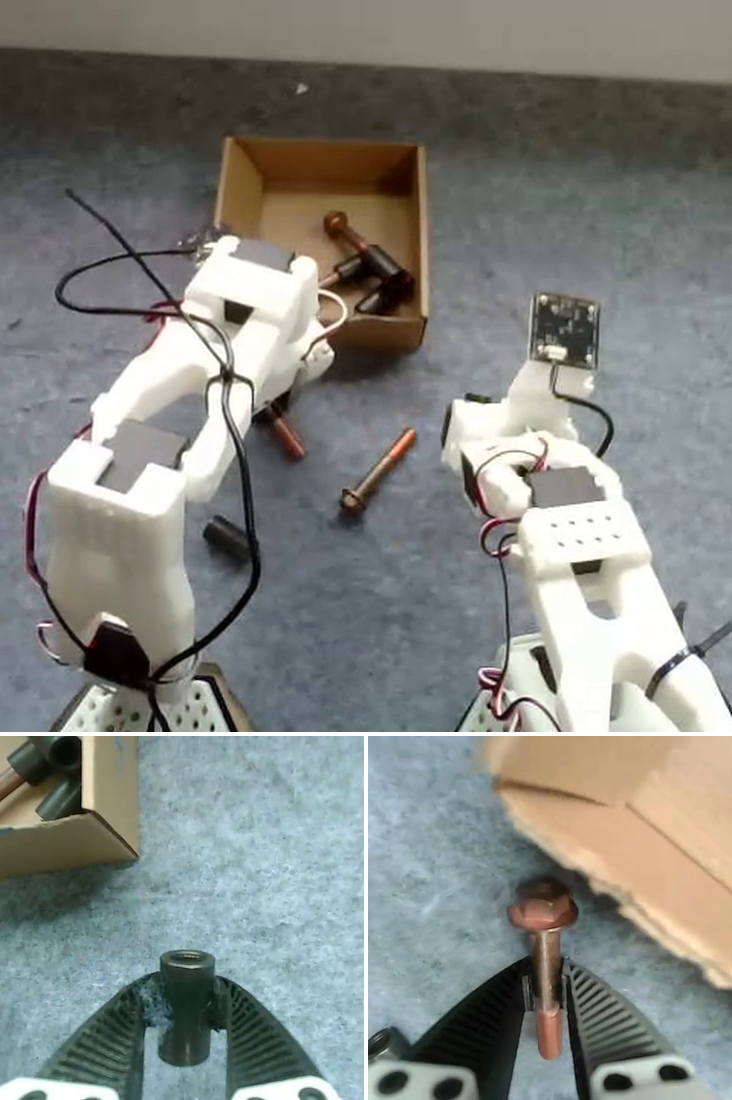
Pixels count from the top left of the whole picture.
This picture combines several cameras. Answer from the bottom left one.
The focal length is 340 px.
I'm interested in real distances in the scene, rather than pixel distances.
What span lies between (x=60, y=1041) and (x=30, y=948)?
5.0cm

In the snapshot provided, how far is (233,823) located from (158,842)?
0.129 ft

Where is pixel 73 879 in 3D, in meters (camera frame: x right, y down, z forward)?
(-0.057, -0.020, 0.185)

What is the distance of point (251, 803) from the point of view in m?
0.168

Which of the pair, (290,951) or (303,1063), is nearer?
(303,1063)

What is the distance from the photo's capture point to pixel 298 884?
155 mm

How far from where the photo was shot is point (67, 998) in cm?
17.3

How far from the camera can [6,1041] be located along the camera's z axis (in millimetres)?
177

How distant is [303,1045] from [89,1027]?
9.4 centimetres

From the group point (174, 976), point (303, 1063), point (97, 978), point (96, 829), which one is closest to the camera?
point (303, 1063)

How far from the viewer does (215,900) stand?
0.164 meters

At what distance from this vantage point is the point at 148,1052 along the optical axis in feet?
0.518

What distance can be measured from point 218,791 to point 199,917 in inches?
2.59

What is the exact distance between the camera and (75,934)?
179 millimetres

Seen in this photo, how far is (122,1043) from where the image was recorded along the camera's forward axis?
0.299 feet

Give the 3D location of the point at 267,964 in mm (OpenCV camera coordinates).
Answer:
(39, 21, 152)

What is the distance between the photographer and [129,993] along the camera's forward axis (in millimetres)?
109

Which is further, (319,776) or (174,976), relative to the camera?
(319,776)

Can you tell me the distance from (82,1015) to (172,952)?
3.22 inches

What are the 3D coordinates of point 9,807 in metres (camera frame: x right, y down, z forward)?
(-0.097, -0.062, 0.202)

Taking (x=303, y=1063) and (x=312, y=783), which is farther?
(x=312, y=783)

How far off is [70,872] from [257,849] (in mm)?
99

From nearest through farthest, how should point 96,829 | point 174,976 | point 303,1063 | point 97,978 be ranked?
point 303,1063 < point 174,976 < point 96,829 < point 97,978
